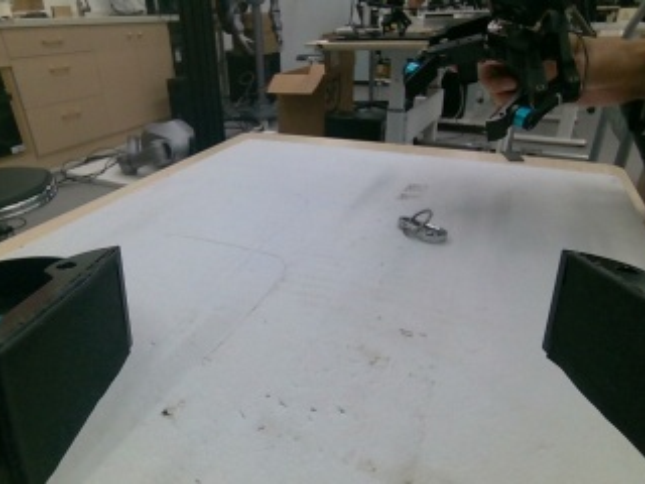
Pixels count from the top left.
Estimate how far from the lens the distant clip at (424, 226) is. 1.3 ft
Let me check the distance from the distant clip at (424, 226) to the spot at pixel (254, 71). 11.9 ft
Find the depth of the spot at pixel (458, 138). 9.6 ft
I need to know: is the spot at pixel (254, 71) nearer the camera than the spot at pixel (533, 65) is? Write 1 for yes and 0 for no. 0
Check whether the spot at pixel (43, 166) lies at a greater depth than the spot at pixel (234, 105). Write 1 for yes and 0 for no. 0
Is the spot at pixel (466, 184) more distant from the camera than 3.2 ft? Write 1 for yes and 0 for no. 0
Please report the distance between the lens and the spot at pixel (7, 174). 3.7 ft
